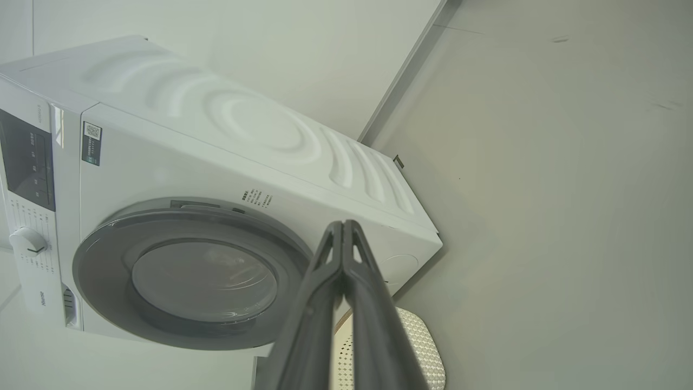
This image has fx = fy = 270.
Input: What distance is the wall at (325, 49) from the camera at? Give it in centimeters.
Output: 86.7
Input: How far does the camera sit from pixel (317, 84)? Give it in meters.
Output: 0.913
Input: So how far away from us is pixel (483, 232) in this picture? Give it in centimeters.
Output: 54.8
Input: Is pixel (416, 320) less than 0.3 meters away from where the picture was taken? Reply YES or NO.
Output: NO
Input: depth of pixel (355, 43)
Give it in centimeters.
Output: 87.8
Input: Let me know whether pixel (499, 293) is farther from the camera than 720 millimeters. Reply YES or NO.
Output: NO
